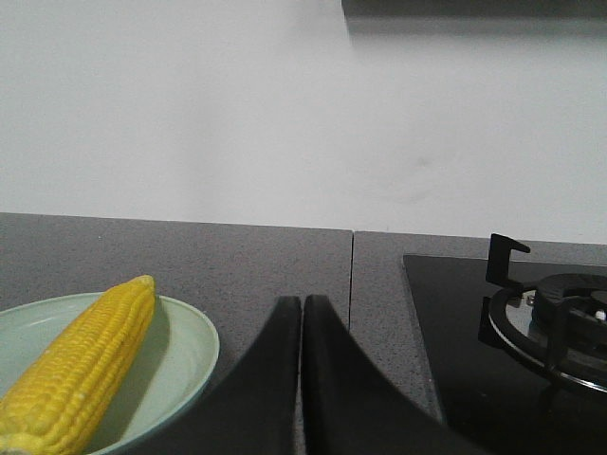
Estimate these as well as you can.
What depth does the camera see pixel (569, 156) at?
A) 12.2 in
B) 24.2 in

B

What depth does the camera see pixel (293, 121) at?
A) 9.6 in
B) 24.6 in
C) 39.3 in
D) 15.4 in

B

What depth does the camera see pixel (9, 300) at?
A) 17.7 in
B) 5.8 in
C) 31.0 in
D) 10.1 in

A

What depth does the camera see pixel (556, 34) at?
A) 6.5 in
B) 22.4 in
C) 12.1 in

B

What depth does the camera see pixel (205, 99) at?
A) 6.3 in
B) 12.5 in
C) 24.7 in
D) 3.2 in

C

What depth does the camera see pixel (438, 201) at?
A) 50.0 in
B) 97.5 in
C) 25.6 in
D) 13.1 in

C

